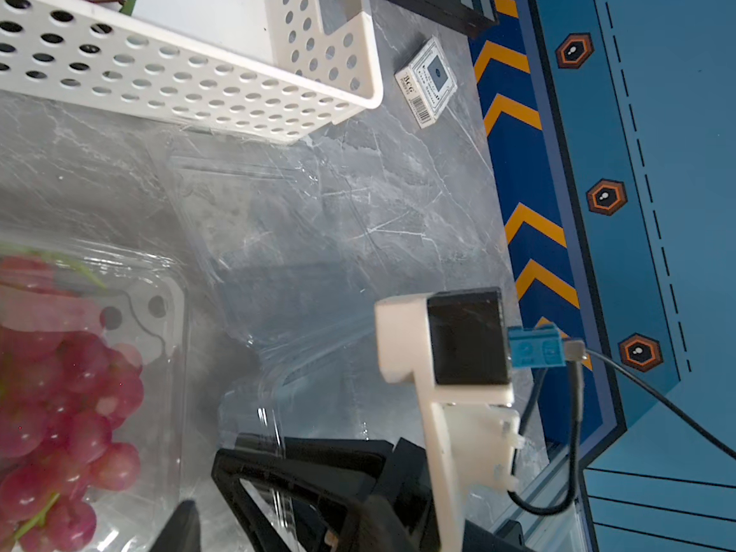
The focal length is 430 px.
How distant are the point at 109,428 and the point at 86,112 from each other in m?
0.160

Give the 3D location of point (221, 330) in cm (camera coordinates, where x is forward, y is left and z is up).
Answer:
(25.5, 9.3, -3.2)

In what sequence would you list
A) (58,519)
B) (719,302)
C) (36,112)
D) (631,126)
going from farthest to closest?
(631,126) → (719,302) → (36,112) → (58,519)

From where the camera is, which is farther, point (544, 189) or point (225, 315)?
point (544, 189)

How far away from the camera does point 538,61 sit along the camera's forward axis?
2.226 ft

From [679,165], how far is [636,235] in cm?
8.6

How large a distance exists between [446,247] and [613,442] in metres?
0.368

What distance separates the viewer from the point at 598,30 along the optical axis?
2.093ft

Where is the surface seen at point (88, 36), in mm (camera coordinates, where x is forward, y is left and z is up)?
(154, 112, 90)

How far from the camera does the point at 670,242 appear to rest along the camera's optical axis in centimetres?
60.6

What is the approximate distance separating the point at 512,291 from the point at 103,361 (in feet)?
1.815

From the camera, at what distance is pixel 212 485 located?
0.233m

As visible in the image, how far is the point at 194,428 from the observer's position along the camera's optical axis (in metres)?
0.230

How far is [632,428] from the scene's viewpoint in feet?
2.092

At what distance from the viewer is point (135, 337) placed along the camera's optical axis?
212mm

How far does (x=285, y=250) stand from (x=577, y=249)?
48.9 cm

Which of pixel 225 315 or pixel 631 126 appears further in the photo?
pixel 631 126

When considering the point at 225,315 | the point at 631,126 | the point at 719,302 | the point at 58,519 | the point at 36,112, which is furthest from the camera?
the point at 631,126

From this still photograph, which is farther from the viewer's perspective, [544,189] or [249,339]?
[544,189]

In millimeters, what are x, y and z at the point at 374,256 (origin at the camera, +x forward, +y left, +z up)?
(393, -1, 16)

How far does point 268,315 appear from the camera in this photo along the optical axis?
287 millimetres

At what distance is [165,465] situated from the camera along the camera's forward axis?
0.213 metres

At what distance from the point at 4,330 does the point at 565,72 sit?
28.30 inches
